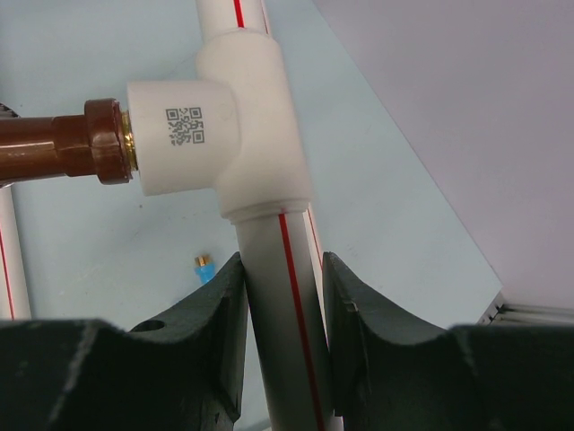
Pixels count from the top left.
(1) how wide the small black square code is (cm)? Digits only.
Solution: 1.1
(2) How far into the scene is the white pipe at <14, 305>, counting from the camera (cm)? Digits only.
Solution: 39.5
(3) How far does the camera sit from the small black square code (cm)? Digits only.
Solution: 11.7
